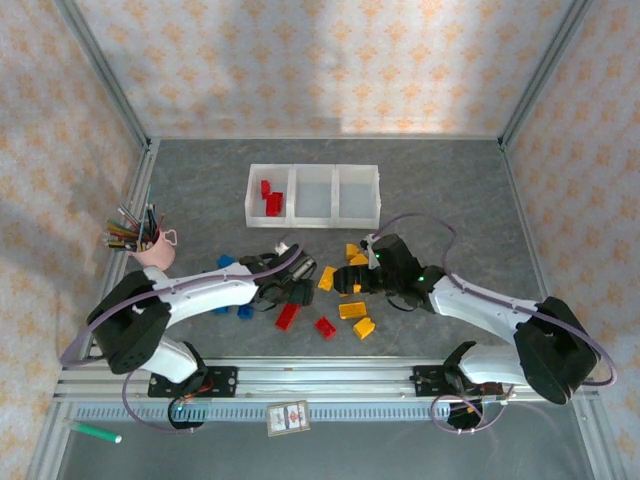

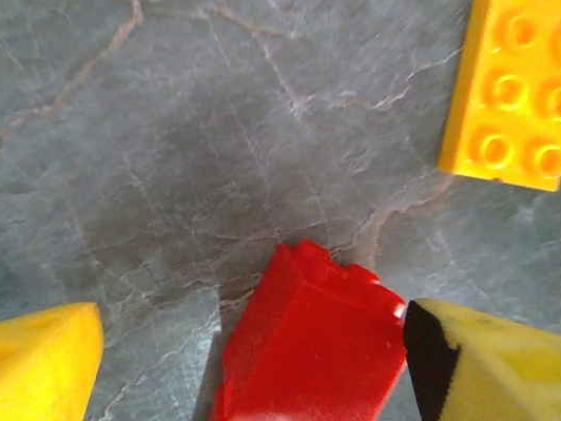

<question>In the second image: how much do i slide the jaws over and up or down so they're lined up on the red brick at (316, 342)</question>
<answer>right by 1.6 centimetres; down by 0.5 centimetres</answer>
